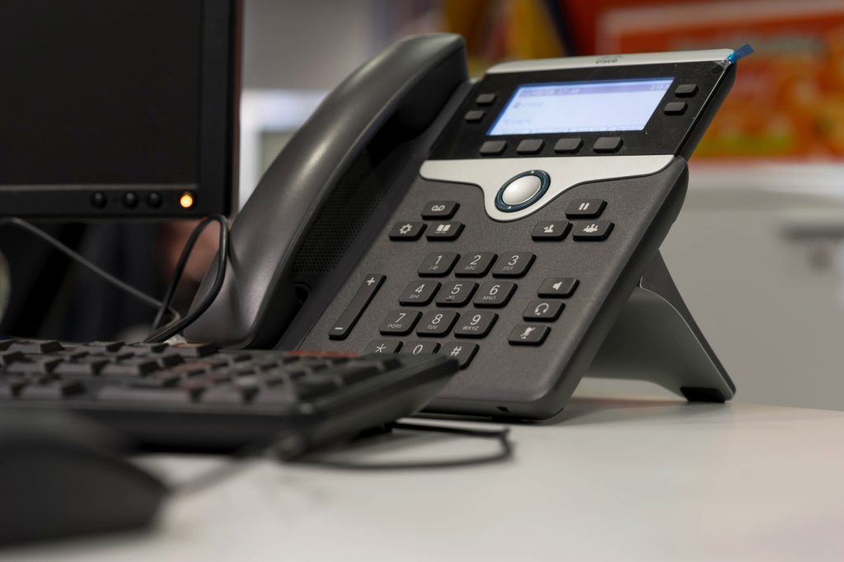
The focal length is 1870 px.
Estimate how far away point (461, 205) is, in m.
0.883
